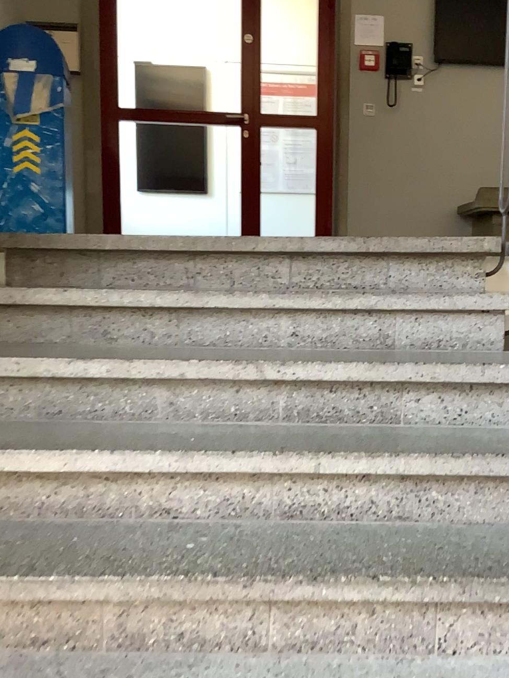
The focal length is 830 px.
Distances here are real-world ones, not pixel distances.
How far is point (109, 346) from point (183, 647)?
40.3 inches

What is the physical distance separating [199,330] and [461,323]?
75cm

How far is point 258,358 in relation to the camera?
7.41 ft

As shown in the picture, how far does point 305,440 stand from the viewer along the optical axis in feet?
6.21

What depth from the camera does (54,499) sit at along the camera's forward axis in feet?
6.09

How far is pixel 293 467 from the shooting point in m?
1.78

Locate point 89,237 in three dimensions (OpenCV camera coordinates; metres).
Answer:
(-0.53, -0.33, 2.75)

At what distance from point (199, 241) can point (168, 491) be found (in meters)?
1.04

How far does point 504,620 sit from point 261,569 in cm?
46

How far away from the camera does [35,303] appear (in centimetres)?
253

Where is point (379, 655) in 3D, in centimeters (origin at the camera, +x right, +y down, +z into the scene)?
(23, 58, 148)

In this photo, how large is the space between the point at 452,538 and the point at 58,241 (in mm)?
1682

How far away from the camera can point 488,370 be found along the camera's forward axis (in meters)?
2.17

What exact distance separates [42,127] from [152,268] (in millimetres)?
2052

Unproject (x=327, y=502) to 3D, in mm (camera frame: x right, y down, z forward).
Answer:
(161, 359, 1800)

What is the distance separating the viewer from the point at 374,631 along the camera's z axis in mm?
1490

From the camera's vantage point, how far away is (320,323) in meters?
2.40

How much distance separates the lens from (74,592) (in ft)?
4.98
